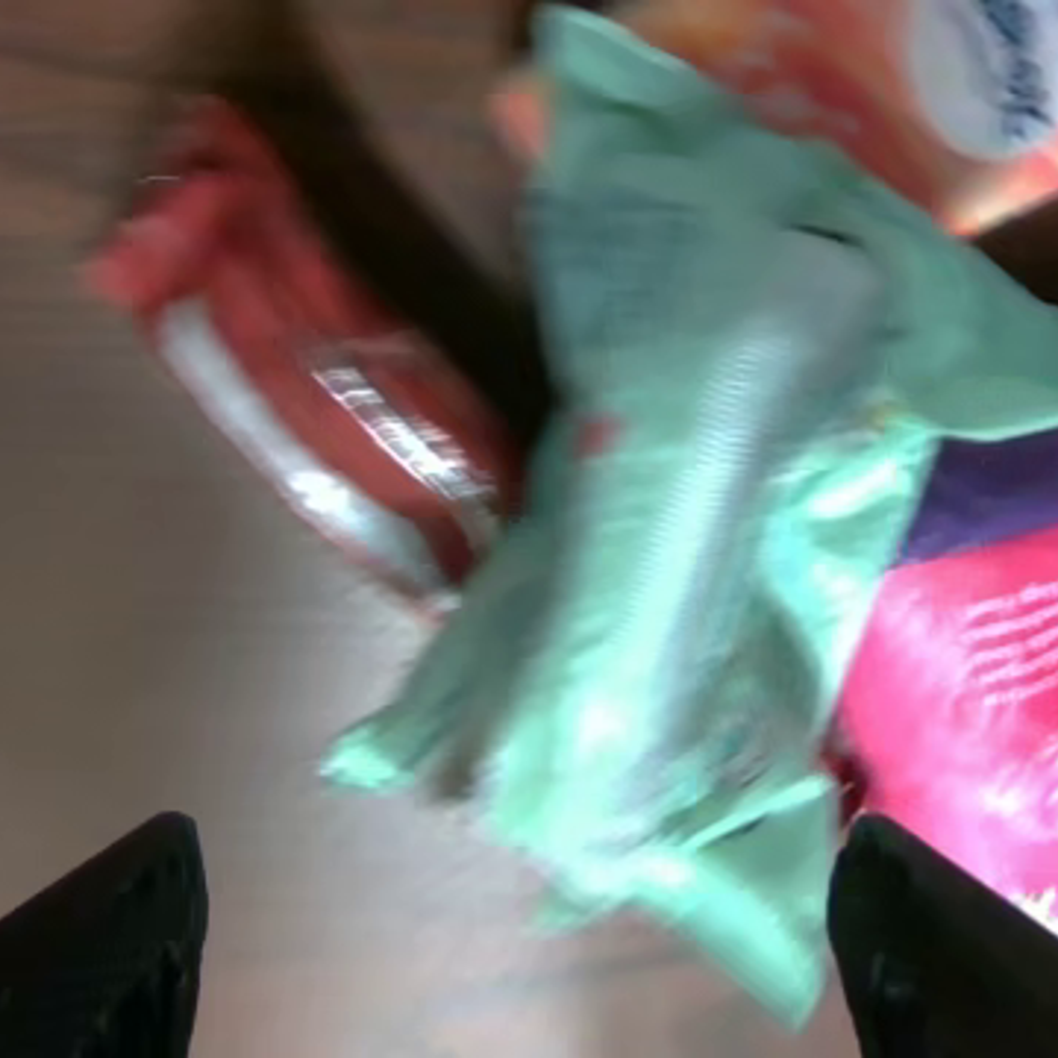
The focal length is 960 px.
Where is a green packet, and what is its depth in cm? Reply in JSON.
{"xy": [792, 336], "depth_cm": 10.3}
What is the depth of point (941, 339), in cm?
11.4
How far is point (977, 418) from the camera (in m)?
0.113
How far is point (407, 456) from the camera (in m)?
0.158
